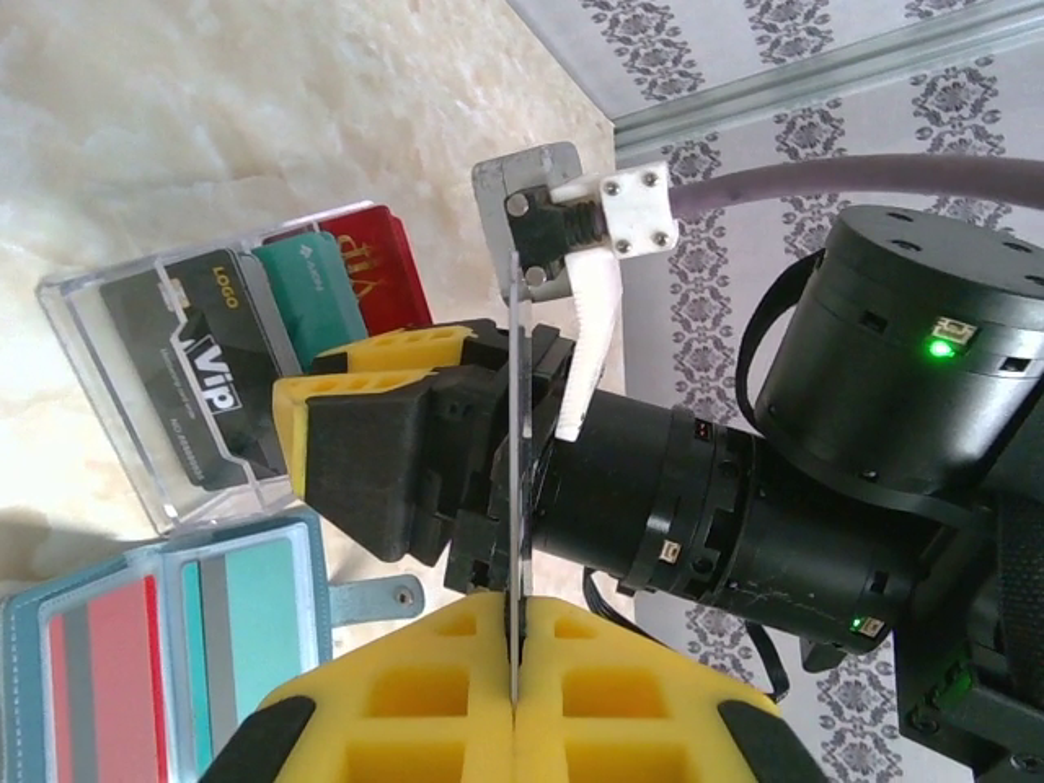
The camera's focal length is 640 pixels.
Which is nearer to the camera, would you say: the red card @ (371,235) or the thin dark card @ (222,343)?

The thin dark card

